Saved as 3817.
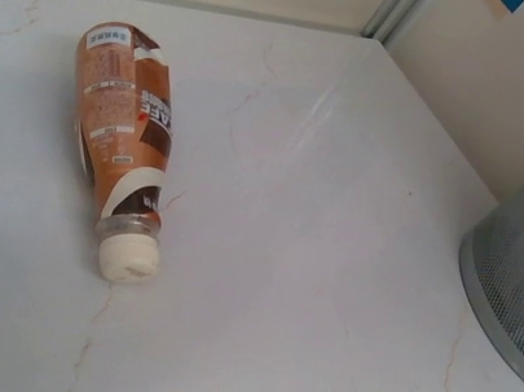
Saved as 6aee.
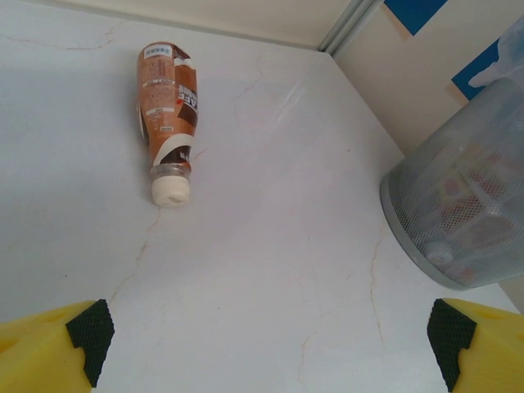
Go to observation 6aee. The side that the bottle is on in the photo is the left.
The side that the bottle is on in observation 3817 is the left.
